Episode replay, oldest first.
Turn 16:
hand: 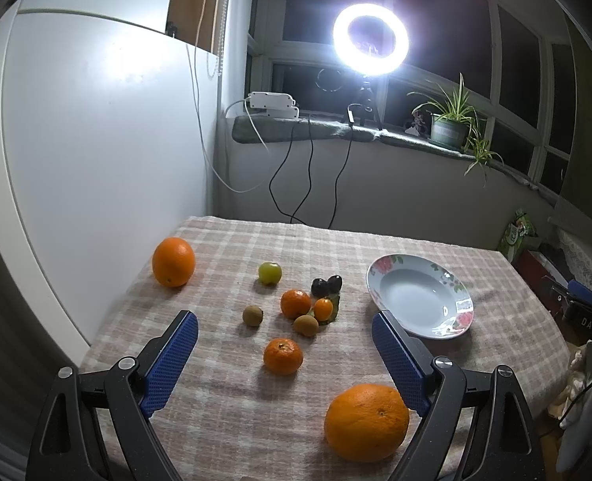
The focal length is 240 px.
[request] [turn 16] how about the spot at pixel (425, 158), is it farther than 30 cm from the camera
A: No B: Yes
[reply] B
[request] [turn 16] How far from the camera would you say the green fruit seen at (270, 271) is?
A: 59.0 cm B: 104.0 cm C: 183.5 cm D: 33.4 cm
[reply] D
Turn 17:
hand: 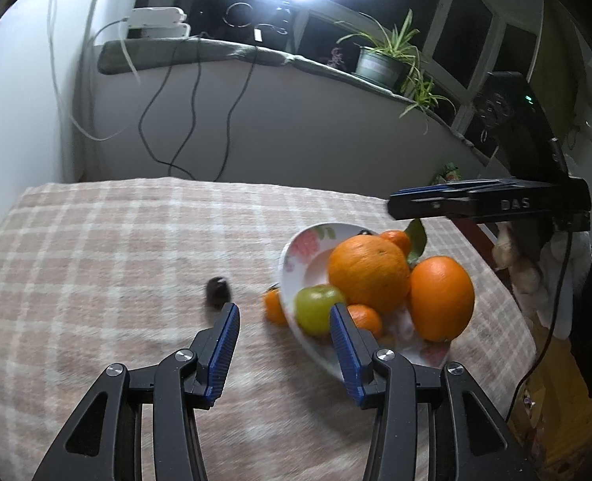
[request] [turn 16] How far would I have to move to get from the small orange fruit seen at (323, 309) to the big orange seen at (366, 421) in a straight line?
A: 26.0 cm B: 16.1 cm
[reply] B
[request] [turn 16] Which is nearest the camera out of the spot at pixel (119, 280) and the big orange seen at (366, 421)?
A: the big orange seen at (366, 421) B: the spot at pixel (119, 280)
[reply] A
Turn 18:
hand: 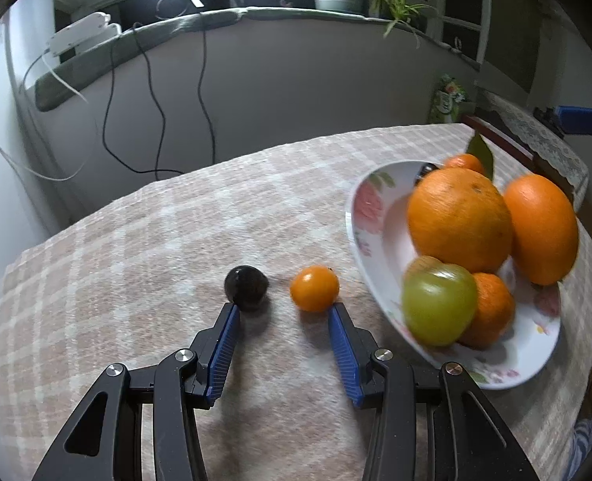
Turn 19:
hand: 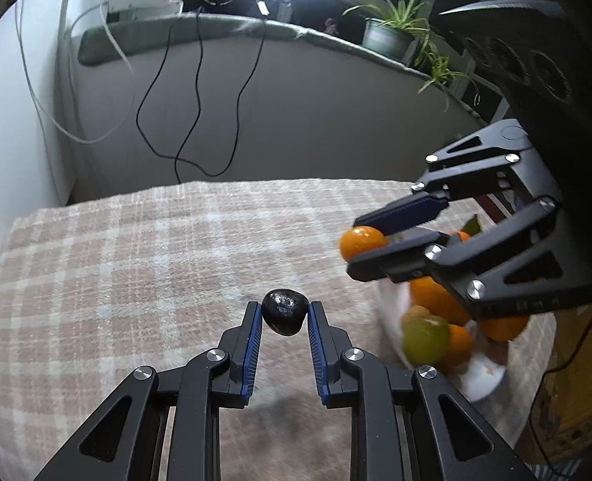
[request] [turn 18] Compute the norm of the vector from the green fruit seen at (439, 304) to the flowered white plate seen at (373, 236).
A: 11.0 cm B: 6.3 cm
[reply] B
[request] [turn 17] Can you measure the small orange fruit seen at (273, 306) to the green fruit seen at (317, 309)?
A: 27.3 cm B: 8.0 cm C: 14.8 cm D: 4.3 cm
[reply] D
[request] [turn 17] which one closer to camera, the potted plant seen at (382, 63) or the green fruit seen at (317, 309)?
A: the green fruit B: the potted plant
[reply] A
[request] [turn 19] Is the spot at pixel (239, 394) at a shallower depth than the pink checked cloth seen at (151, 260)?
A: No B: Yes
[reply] B
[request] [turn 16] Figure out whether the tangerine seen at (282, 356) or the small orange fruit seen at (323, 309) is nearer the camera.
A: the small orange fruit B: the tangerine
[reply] B
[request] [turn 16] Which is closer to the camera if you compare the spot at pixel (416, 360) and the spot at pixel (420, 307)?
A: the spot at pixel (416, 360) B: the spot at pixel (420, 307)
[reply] A
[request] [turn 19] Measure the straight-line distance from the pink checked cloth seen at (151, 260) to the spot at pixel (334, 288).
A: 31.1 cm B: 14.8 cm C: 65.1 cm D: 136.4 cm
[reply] B
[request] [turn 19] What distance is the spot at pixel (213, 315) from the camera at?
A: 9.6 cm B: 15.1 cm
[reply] B
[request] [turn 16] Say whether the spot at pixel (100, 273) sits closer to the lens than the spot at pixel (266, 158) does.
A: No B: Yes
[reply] B
